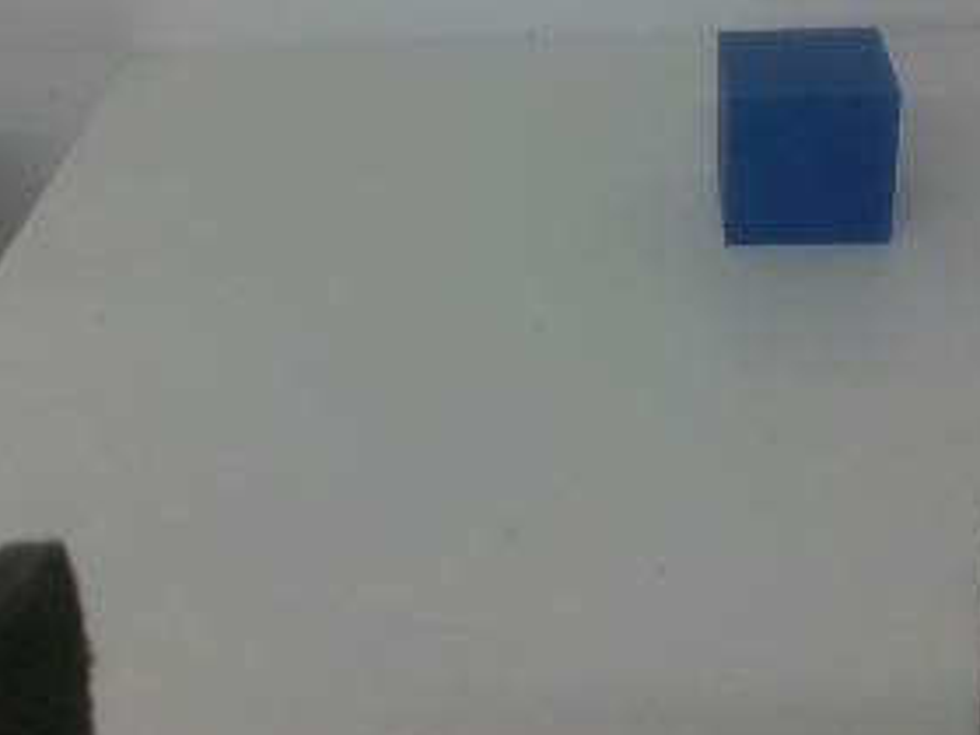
<question>With the gripper fingers opening to 3 cm, is the blue cube at column 803, row 78 narrow enough to fit between them?
[A] No
[B] Yes</question>
<answer>A</answer>
<question>Which way sideways should the blue cube at column 803, row 78 move so that it sits halfway across the photo horizontally?
[A] left
[B] right</question>
<answer>A</answer>
